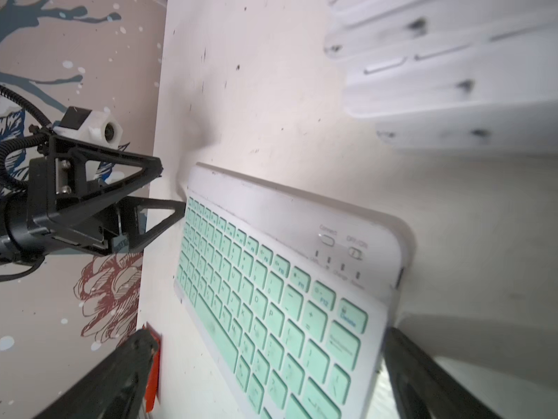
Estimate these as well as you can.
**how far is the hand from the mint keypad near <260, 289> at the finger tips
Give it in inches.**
Approx. 2.5 inches

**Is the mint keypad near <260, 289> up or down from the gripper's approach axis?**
Down

